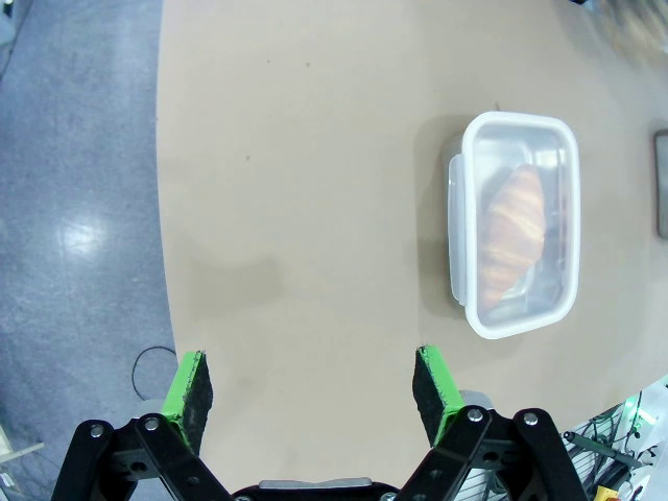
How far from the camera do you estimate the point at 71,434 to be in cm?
118.9

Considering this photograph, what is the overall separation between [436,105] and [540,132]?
116 mm

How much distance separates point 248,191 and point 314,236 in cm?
6.8

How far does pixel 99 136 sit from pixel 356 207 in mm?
1116

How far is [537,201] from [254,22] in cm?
33.1

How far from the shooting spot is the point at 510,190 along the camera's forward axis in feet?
1.15

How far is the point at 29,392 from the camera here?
1139 mm

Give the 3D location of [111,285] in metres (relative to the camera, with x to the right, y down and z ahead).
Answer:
(-0.720, 0.090, 1.131)

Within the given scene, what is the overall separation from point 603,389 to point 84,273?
4.662 ft

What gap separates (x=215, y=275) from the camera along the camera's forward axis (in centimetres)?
31.5

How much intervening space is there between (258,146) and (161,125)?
0.09m

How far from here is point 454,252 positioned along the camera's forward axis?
0.34m

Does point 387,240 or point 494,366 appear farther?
point 494,366

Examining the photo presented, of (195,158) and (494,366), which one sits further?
(494,366)

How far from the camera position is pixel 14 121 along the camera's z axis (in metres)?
0.97

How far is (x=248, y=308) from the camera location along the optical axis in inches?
12.79

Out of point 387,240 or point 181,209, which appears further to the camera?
point 387,240

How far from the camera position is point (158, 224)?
1.13 meters

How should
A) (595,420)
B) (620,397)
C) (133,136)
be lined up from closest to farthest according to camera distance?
(620,397), (595,420), (133,136)

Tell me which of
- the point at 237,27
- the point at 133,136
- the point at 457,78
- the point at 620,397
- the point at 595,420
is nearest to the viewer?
the point at 237,27

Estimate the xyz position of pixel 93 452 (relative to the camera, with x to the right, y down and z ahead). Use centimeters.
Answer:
(-6.2, 5.1, 7.8)

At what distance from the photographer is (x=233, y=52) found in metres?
0.28

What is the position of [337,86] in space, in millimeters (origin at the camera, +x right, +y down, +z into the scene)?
(10, -149, 305)
